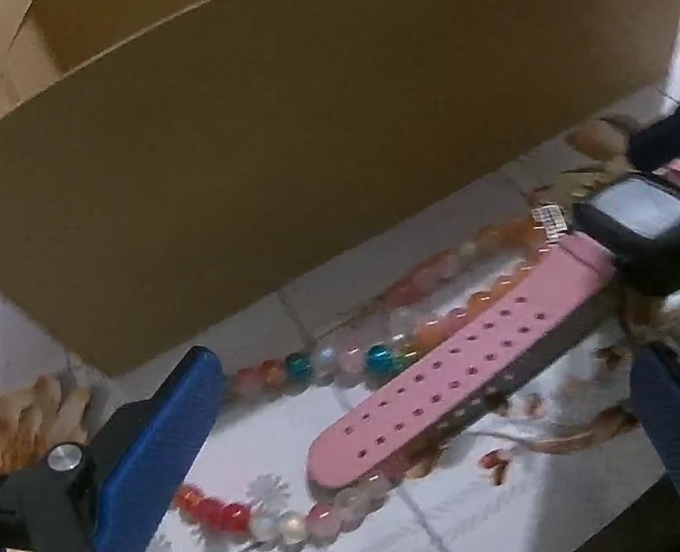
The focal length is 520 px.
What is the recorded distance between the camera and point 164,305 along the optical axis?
0.567 ft

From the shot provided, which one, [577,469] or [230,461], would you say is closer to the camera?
[577,469]

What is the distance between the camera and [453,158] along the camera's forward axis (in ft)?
0.598

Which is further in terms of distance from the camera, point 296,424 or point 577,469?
point 296,424

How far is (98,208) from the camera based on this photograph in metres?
0.137

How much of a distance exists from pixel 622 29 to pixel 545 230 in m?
0.093

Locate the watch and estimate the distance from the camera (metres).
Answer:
[467,347], 0.148 metres

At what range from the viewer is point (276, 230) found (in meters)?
0.172

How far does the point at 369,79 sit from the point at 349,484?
0.118 metres

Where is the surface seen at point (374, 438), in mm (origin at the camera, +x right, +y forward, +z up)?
(9, 141, -46)

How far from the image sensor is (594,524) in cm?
11.9

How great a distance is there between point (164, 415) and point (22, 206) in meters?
0.080

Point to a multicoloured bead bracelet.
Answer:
[342, 364]

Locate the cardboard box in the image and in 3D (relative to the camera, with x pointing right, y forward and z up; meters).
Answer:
(300, 80), at (-0.012, 0.135, 0.053)

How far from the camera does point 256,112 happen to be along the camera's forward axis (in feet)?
0.446

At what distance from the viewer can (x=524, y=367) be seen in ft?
0.492

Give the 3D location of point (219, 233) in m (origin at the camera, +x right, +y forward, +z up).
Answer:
(-0.039, 0.162, 0.013)

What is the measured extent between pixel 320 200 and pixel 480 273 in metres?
0.060

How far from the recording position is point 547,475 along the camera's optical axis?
0.131 meters
